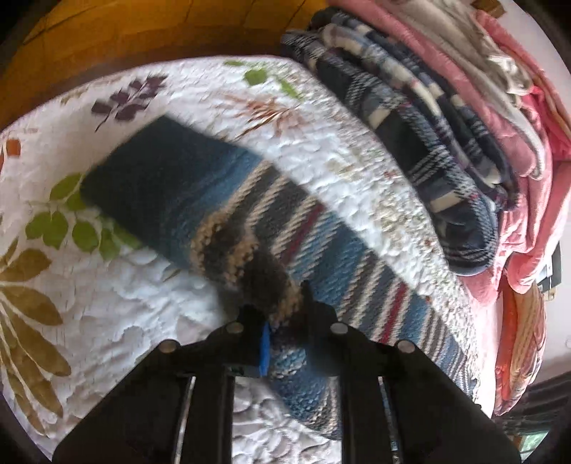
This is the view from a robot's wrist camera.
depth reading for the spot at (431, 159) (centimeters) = 22.2
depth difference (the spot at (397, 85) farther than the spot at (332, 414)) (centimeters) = 10.8
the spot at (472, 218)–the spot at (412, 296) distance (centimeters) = 14.8
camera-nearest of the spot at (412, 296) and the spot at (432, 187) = spot at (412, 296)
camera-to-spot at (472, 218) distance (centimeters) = 21.3
